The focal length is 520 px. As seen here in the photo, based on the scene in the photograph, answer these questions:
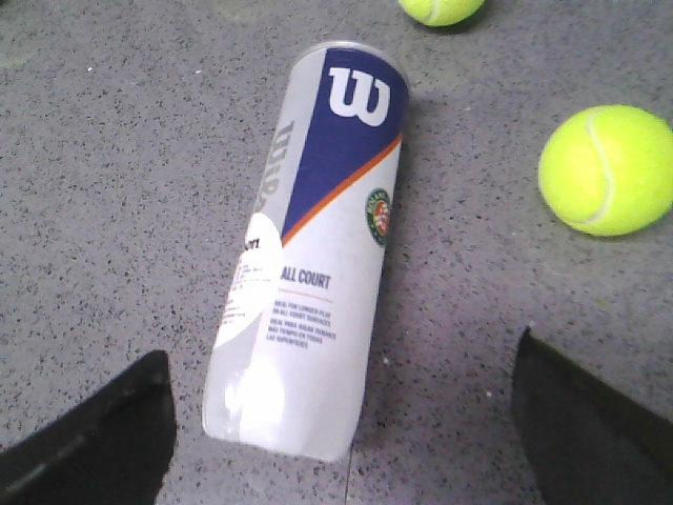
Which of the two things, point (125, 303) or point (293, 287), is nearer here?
point (293, 287)

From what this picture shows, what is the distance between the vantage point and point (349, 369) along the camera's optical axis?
9.21 inches

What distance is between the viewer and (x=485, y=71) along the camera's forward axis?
35.6 centimetres

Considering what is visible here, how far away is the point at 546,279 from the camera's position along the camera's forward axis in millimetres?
286

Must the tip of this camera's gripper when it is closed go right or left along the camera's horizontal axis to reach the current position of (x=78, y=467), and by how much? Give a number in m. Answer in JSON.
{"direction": "left", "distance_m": 0.040}

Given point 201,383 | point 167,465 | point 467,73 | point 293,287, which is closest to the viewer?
point 167,465

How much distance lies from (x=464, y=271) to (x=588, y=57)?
17.6 centimetres

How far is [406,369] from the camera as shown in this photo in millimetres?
278

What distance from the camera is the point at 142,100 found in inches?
15.63

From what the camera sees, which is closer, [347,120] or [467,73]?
[347,120]

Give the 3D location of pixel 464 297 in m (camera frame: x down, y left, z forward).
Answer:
(0.032, -0.073, 0.290)

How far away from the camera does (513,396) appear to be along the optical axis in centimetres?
11.6

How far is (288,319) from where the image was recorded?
0.23m

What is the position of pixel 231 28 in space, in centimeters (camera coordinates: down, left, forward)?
(-16.9, 8.1, 41.6)

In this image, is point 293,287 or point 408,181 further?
point 408,181

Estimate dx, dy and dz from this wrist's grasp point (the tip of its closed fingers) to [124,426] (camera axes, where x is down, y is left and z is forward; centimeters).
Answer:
(0.0, 3.9, -2.6)

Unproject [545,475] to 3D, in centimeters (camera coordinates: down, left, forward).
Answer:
(4.6, -4.1, 10.2)

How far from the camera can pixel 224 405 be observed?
0.22 metres

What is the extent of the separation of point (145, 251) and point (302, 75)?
0.15m

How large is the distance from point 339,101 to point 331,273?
0.314ft

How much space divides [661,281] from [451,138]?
0.473ft

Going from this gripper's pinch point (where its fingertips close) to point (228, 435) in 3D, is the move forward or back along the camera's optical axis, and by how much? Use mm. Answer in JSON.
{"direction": "forward", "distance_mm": 102}

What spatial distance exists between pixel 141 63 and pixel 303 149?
0.734 ft

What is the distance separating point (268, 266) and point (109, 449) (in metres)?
0.16

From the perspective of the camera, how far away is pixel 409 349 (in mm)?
282

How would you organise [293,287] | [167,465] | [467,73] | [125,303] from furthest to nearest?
1. [467,73]
2. [125,303]
3. [293,287]
4. [167,465]

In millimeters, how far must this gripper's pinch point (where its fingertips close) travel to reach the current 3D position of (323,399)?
113
